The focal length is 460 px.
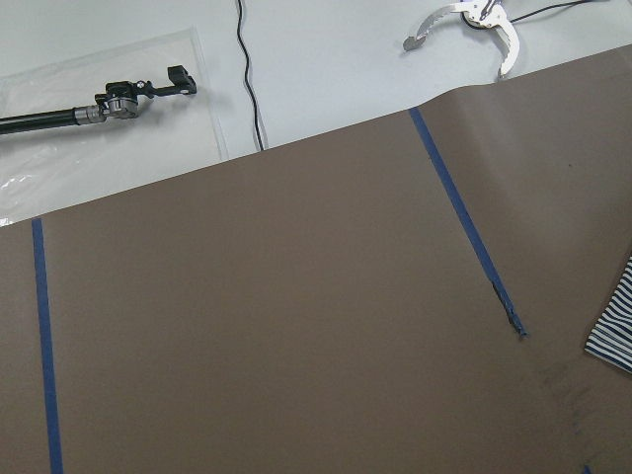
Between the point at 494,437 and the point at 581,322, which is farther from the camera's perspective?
the point at 581,322

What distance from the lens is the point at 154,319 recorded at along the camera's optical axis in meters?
0.42

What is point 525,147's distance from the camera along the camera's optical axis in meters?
0.46

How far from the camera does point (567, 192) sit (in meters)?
0.44

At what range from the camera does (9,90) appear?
65.9 cm

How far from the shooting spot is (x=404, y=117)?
0.48 metres

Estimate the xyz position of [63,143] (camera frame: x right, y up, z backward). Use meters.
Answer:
(-0.340, 0.129, -0.618)

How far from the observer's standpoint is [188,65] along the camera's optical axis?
0.66 meters

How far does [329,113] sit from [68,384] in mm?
435

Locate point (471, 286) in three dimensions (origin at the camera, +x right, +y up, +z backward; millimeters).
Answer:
(140, -42, -414)

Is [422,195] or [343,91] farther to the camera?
[343,91]

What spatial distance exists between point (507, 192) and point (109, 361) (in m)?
0.40

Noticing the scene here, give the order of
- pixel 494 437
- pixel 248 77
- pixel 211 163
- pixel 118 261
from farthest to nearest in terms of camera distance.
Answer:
pixel 248 77, pixel 211 163, pixel 118 261, pixel 494 437

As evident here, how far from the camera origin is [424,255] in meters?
0.43

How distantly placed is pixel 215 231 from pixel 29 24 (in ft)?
1.77

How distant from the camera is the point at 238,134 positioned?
2.006 ft

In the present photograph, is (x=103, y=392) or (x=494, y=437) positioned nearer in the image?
(x=494, y=437)

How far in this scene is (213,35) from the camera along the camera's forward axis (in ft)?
2.22

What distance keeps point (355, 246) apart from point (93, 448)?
0.933 feet

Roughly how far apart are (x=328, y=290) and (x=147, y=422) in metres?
0.19

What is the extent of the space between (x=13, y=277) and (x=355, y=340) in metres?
0.33

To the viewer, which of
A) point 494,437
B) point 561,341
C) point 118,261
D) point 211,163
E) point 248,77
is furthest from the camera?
point 248,77

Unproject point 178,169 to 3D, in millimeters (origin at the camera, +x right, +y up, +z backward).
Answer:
(-179, 91, -595)
